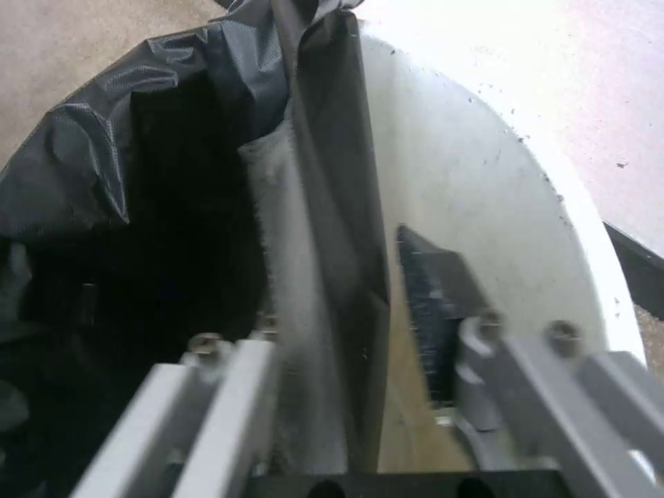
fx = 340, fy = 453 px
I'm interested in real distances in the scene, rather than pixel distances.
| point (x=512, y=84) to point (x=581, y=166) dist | 4.0in. |
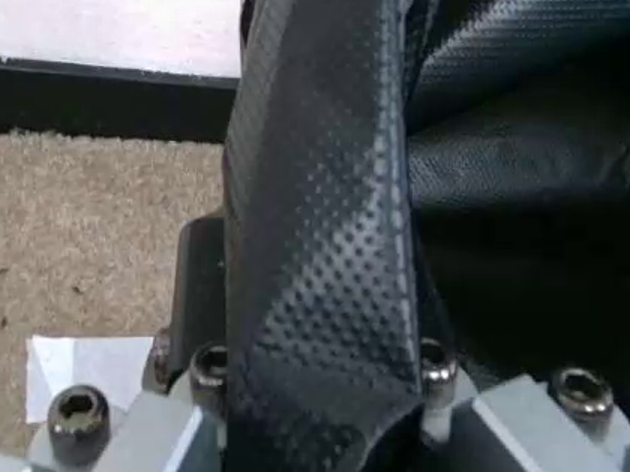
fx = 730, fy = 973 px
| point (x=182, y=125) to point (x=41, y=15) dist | 5.5in. |
